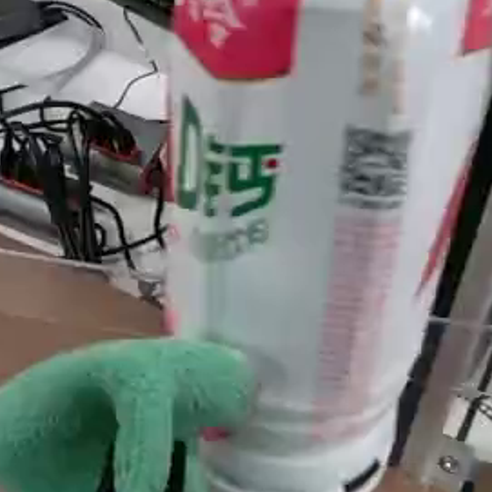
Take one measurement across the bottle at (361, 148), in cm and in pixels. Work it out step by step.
Real size ≈ 5.6 cm
Edges: (172, 134), (468, 157)
Size in pixels = √((468 − 172)² + (157 − 134)²) = 297 px
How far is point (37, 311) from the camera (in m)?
0.254
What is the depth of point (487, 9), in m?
0.117
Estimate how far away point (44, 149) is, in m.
0.562
